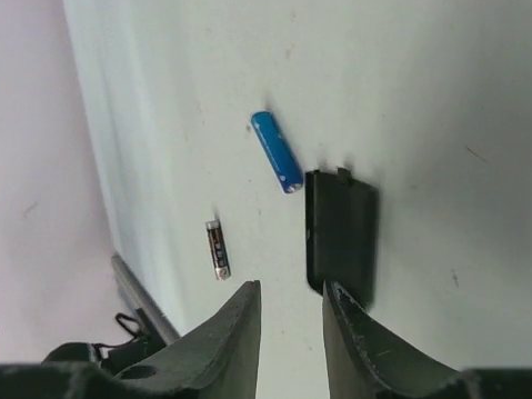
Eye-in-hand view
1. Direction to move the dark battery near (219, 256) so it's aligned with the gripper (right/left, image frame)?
Right.
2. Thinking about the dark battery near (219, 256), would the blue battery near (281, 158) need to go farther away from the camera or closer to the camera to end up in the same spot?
Farther.
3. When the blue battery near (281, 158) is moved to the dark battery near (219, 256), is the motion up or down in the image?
Down.
